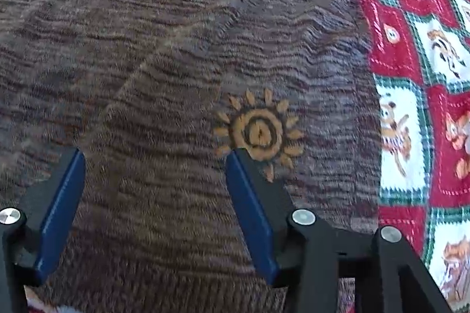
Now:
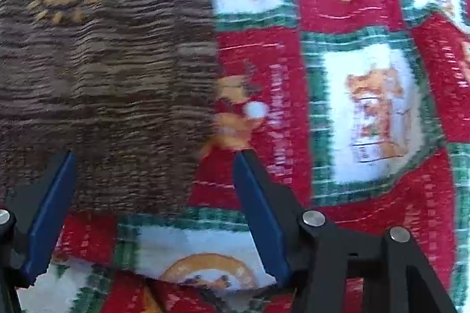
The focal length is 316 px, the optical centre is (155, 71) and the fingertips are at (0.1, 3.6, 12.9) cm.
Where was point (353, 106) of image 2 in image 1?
[444, 268]
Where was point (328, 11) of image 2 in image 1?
[446, 187]
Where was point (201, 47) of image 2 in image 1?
[367, 223]
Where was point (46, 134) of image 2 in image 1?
[234, 290]
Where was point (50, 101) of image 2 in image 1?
[242, 262]
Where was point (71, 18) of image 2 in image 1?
[264, 176]
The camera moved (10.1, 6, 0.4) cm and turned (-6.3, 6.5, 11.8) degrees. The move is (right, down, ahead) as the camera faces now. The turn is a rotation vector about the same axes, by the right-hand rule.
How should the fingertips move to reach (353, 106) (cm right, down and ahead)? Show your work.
Same point in image 1: (444, 268)
Lens distortion: too large to triangulate
Depth ≈ 14.3 cm
Right of the camera ≈ 10.6 cm
Down from the camera ≈ 1.8 cm
Offset = (right, down, depth) - fingertips = (10.6, 1.8, 14.3) - (0.1, 3.6, 12.9) = (10.5, -1.8, 1.4) cm
Between the fingers? no
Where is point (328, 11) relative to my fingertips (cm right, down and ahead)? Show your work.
Same point in image 1: (446, 187)
Lens distortion: too large to triangulate
Depth ≈ 16.6 cm
Right of the camera ≈ 10.3 cm
Down from the camera ≈ -3.6 cm
Offset = (right, down, depth) - fingertips = (10.3, -3.6, 16.6) - (0.1, 3.6, 12.9) = (10.2, -7.2, 3.7) cm
Between the fingers? no
